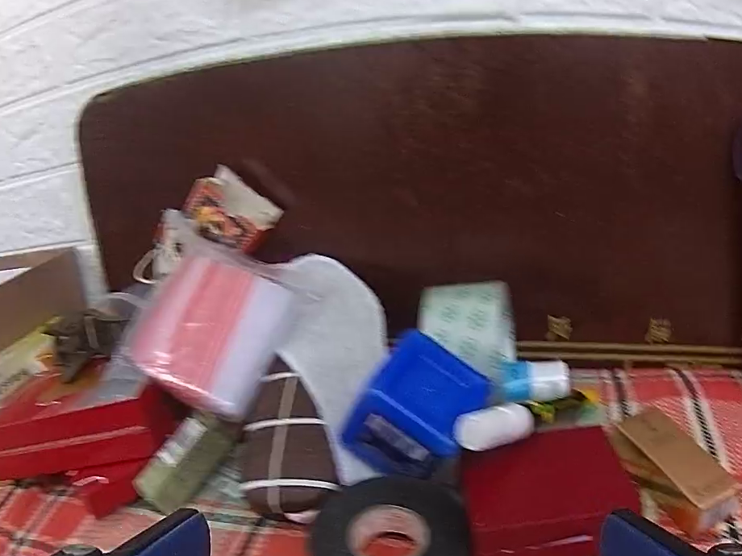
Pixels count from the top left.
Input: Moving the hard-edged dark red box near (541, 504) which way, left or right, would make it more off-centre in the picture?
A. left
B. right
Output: B. right
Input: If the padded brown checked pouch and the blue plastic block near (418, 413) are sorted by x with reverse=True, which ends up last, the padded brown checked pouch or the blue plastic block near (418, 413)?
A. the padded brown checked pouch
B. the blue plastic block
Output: A. the padded brown checked pouch
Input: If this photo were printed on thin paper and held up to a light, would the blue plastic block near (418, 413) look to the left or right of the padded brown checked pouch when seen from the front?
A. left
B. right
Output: B. right
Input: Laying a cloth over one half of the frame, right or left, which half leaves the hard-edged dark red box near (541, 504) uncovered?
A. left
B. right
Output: A. left
